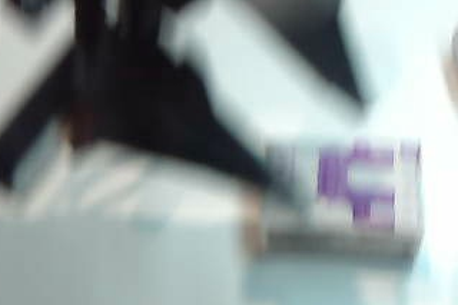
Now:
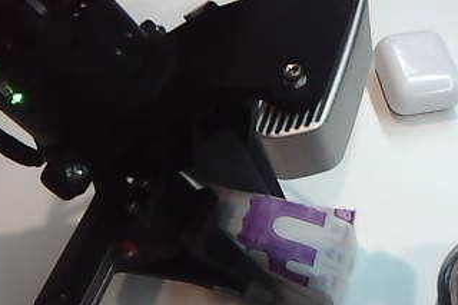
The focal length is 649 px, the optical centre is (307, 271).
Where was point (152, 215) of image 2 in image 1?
moved
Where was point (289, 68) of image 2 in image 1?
moved
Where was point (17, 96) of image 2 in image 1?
moved
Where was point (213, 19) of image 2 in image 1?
moved
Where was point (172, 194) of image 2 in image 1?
moved
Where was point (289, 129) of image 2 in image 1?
moved
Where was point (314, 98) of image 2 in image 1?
moved
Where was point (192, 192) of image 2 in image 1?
moved
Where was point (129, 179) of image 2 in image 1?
moved
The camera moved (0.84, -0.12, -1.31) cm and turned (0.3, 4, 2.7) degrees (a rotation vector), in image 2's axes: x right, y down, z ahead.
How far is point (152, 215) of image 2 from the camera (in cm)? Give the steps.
Same point in image 1: it moved, so can't triangulate
Estimated depth ≈ 22.4 cm
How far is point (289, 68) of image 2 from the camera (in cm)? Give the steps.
Same point in image 1: it moved, so can't triangulate
Estimated depth ≈ 18.5 cm
